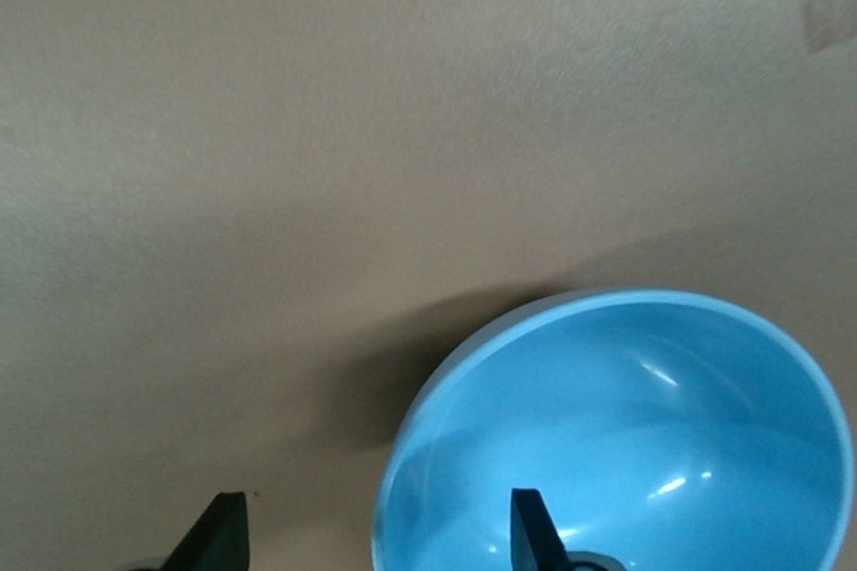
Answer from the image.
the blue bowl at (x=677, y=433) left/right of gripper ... Right.
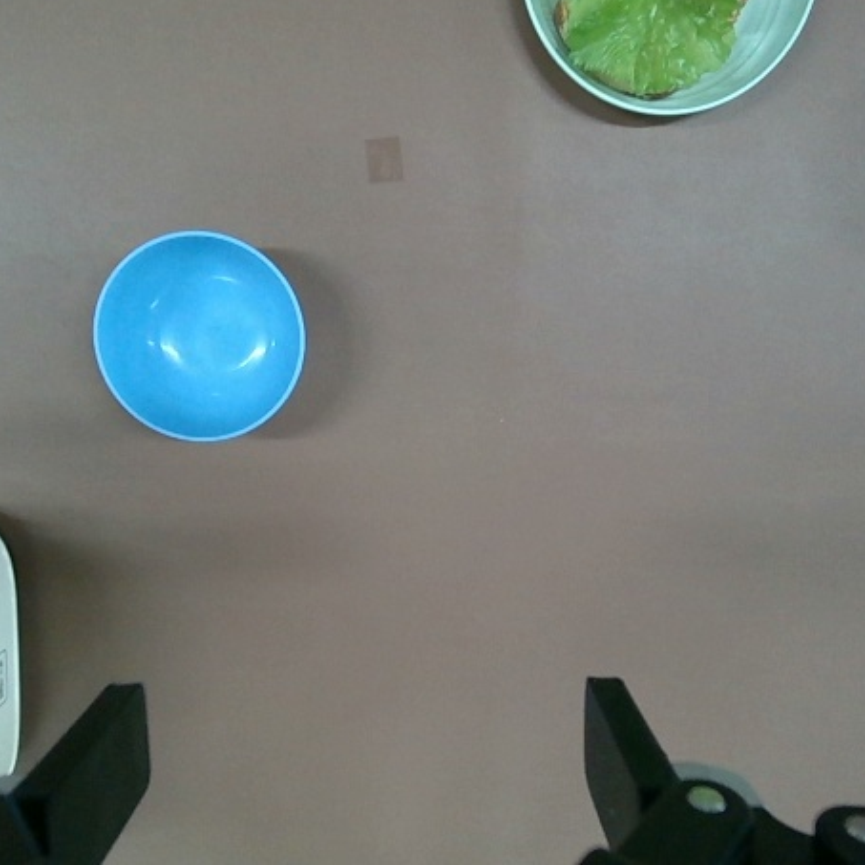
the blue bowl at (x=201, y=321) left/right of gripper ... Left.
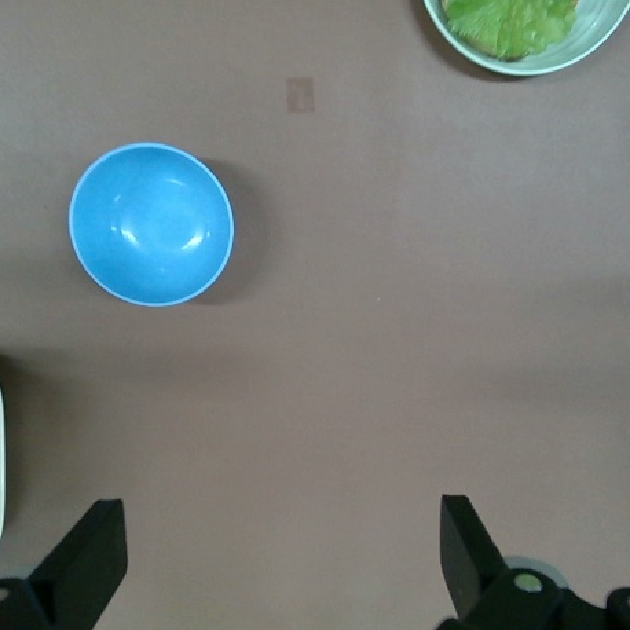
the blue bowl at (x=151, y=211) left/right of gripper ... Left.
